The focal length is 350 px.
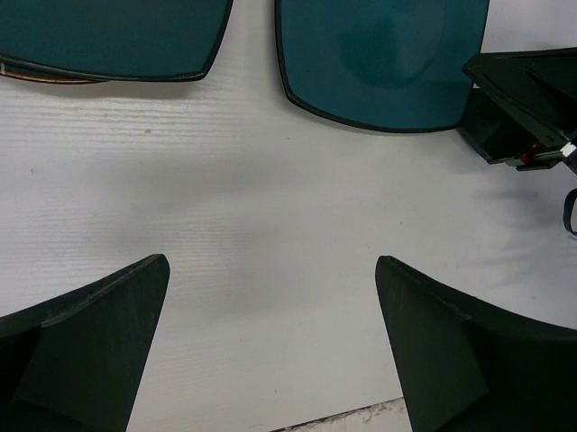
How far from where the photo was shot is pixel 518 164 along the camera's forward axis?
286 millimetres

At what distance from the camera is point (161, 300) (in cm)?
14.4

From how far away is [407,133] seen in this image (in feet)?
1.02

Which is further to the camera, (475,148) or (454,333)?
(475,148)

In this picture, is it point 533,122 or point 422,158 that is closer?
point 533,122

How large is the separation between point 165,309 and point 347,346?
174mm

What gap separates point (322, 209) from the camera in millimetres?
296

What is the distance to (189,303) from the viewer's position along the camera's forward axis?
0.894 feet

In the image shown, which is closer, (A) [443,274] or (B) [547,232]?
(A) [443,274]

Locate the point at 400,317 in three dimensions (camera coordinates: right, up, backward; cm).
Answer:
(3.9, -3.2, -11.8)

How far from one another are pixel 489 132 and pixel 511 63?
0.296ft

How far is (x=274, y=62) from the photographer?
0.26 metres

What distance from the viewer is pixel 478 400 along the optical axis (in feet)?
0.24

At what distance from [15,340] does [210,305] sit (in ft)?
0.71

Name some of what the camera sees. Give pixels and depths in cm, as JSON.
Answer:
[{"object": "squarish plate", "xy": [379, 54], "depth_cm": 26.5}]

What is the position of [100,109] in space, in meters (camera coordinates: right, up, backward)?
(-0.119, 0.073, -0.225)

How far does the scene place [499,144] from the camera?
307 mm

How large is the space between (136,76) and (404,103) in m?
0.20
